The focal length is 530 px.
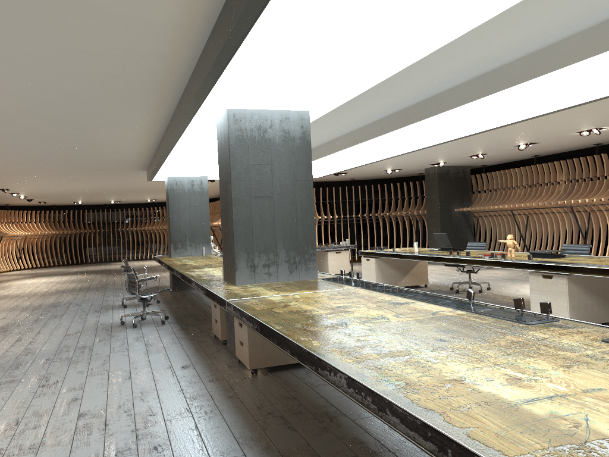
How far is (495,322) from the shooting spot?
9.41 ft

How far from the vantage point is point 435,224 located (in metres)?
15.0

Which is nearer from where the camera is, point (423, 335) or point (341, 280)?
point (423, 335)

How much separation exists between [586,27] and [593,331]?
9.06ft

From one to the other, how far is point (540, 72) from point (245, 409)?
12.4 ft

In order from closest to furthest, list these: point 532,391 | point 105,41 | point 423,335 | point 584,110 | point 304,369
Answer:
point 532,391
point 423,335
point 105,41
point 304,369
point 584,110

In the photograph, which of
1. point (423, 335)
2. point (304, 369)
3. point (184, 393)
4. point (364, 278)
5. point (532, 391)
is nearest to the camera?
point (532, 391)

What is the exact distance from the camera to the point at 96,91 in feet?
17.5

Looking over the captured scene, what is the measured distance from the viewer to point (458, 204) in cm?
1493

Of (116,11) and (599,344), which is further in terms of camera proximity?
(116,11)

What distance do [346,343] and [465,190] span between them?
1332 centimetres

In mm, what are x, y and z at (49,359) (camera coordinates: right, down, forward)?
(-2783, 1521, 5745)

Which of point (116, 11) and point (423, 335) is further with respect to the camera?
point (116, 11)

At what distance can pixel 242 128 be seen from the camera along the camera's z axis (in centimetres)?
537

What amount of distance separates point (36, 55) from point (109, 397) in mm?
2809

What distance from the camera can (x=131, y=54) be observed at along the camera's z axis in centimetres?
429

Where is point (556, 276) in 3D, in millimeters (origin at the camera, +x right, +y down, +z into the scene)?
(2807, 635, 5876)

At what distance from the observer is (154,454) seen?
315 cm

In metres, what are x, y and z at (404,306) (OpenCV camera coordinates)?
(0.67, 0.58, 3.53)

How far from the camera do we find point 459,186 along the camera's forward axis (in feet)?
49.1

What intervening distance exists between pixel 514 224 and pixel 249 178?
34.5 feet

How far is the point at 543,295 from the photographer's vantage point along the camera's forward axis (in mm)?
6072

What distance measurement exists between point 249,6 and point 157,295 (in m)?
9.01
